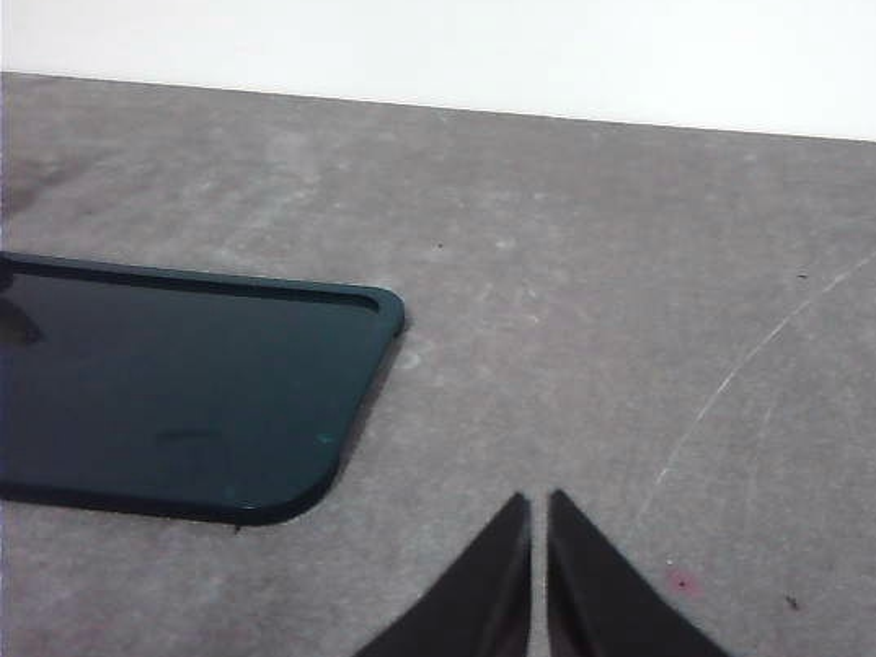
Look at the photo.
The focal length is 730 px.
remaining TCP advance to the dark tray @ (162, 383) (cm) = 19.3
the dark tray @ (162, 383) left or right of hand = left
